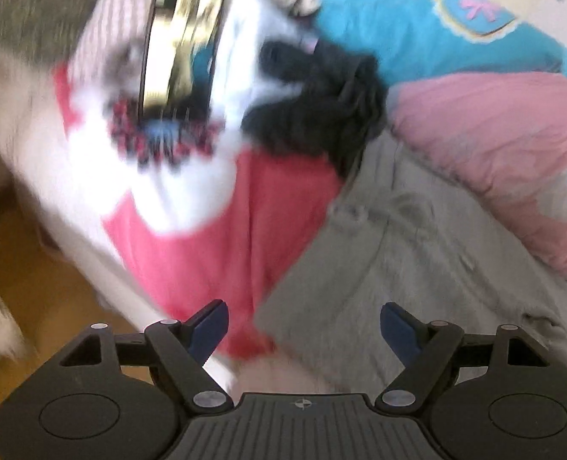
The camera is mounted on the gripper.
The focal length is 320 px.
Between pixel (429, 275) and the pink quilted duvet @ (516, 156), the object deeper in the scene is the pink quilted duvet @ (516, 156).
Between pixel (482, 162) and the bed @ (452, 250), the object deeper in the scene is pixel (482, 162).
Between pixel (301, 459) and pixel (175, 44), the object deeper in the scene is pixel (175, 44).
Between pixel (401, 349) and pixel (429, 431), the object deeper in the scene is pixel (401, 349).
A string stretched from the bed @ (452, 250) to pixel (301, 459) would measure 29.4cm.
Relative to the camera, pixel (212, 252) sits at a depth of 22.8cm.
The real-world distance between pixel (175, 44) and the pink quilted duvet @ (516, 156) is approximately 43.2cm.
